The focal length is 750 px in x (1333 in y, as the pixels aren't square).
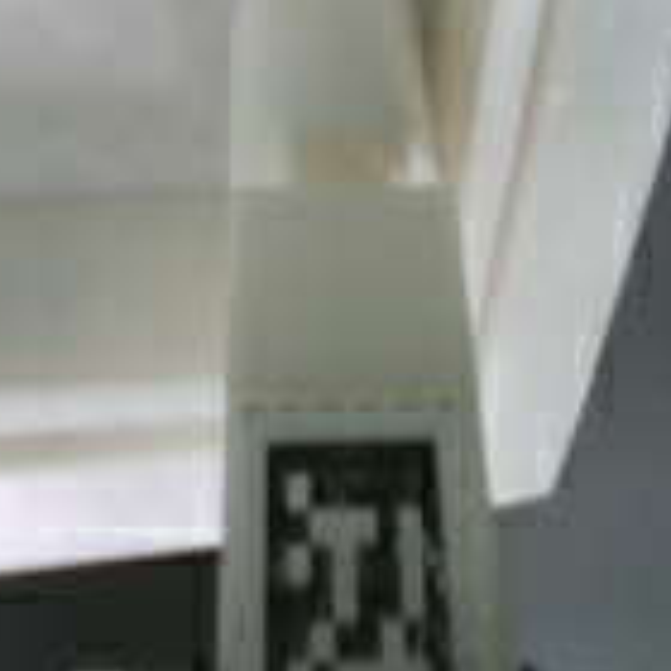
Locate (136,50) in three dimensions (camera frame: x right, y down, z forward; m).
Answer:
(-0.034, -0.028, 0.129)

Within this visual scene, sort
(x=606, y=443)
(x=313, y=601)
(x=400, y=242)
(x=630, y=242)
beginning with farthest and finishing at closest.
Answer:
(x=606, y=443), (x=630, y=242), (x=400, y=242), (x=313, y=601)

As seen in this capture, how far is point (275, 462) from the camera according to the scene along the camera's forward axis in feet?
0.245

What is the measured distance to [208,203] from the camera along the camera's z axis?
0.145 metres

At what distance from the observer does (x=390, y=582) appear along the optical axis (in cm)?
7.1

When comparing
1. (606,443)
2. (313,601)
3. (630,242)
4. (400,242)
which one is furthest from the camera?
(606,443)

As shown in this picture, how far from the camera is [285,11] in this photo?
11.6cm

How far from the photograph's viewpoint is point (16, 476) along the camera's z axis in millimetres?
137

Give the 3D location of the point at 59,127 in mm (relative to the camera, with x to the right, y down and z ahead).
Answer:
(-49, -21, 134)

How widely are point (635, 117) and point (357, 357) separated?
50 mm

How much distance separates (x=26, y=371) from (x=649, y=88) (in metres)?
0.103

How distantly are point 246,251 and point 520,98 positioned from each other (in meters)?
0.042

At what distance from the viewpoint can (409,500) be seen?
74 millimetres

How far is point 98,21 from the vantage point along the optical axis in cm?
12.6

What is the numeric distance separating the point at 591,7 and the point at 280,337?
0.163 ft

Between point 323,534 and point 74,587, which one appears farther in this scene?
point 74,587

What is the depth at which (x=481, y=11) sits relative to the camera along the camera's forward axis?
105 mm

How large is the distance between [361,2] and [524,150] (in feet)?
0.091

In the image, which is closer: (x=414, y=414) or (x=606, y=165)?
(x=414, y=414)

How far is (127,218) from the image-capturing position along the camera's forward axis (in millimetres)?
142

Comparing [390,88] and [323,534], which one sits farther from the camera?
[390,88]

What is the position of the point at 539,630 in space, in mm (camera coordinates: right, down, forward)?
(67, 55, 254)

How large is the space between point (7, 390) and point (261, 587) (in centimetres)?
7.6
